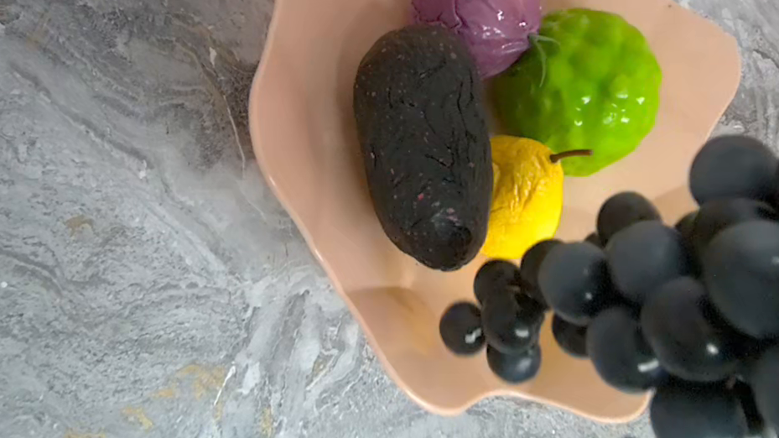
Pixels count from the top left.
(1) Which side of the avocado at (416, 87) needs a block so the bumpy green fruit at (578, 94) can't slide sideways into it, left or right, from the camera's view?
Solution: Right.
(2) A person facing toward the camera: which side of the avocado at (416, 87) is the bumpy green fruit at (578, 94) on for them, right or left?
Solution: Left.
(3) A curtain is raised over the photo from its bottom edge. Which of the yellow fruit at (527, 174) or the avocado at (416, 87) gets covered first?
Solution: The yellow fruit.
